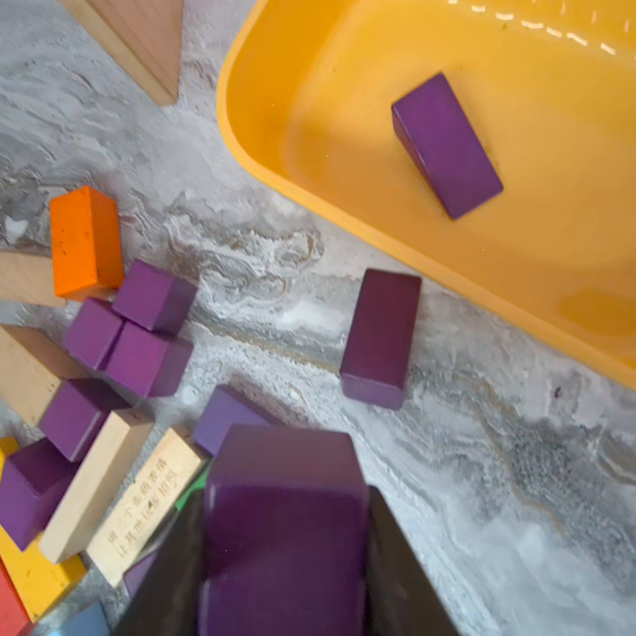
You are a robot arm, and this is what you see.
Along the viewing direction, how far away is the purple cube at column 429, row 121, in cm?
22.6
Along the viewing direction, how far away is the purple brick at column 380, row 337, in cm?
21.7
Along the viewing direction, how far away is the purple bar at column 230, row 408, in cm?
23.0
